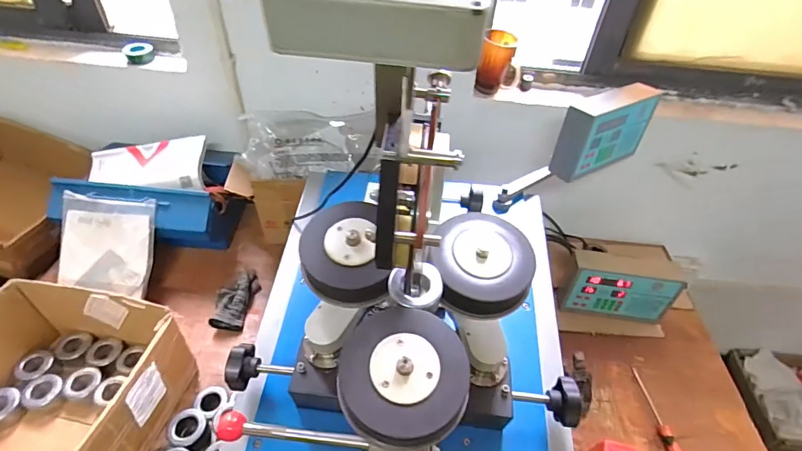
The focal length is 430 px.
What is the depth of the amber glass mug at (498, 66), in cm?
93.6
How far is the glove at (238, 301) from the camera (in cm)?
96.7
